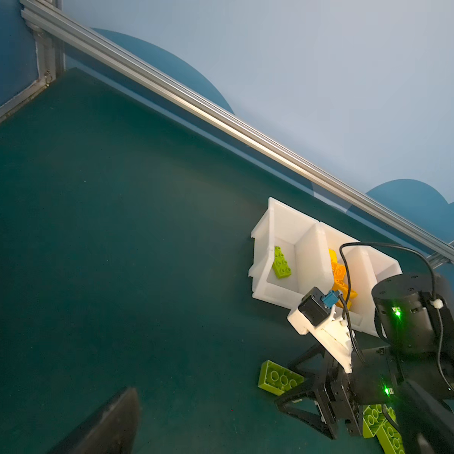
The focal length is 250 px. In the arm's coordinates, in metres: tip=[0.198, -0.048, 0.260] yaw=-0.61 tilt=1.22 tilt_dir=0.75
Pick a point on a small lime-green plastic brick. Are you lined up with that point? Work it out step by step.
Small lime-green plastic brick: pixel (278, 379)
Where the gripper would land, going straight down: (140, 450)
Gap right in the image: about 0.161 m
Gap up in the image: about 0.079 m
Image right, in the arm's axes = (cos(yaw), sin(yaw)) = (cos(-0.61), sin(-0.61)) = (0.820, -0.573)
Image up, in the arm's axes = (-sin(yaw), cos(yaw)) = (0.573, 0.820)
Move = gap right * image right + gap up * image up = 0.161 * (0.820, -0.573) + 0.079 * (0.573, 0.820) = (0.177, -0.027) m
New position = tip + move = (0.198, -0.048) + (0.177, -0.027) = (0.375, -0.075) m
Distance to move = sqrt(0.177^2 + (-0.027)^2) = 0.179 m
Lined up (within 0.02 m)? 0.179 >= 0.02, so no
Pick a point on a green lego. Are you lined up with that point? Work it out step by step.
Green lego: pixel (280, 267)
Where the gripper would land, going straight down: (140, 450)
Gap right in the image: about 0.173 m
Gap up in the image: about 0.262 m
Image right, in the arm's axes = (cos(yaw), sin(yaw)) = (cos(-0.61), sin(-0.61)) = (0.820, -0.573)
Image up, in the arm's axes = (-sin(yaw), cos(yaw)) = (0.573, 0.820)
Move = gap right * image right + gap up * image up = 0.173 * (0.820, -0.573) + 0.262 * (0.573, 0.820) = (0.292, 0.116) m
New position = tip + move = (0.198, -0.048) + (0.292, 0.116) = (0.490, 0.068) m
Distance to move = sqrt(0.292^2 + 0.116^2) = 0.314 m
Lined up (within 0.02 m)? 0.314 >= 0.02, so no
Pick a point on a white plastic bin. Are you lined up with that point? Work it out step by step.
White plastic bin: pixel (305, 238)
Where the gripper would land, going straight down: (140, 450)
Gap right in the image: about 0.220 m
Gap up in the image: about 0.327 m
Image right, in the arm's axes = (cos(yaw), sin(yaw)) = (cos(-0.61), sin(-0.61)) = (0.820, -0.573)
Image up, in the arm's axes = (-sin(yaw), cos(yaw)) = (0.573, 0.820)
Move = gap right * image right + gap up * image up = 0.220 * (0.820, -0.573) + 0.327 * (0.573, 0.820) = (0.368, 0.142) m
New position = tip + move = (0.198, -0.048) + (0.368, 0.142) = (0.566, 0.094) m
Distance to move = sqrt(0.368^2 + 0.142^2) = 0.394 m
Lined up (within 0.02 m)? 0.394 >= 0.02, so no
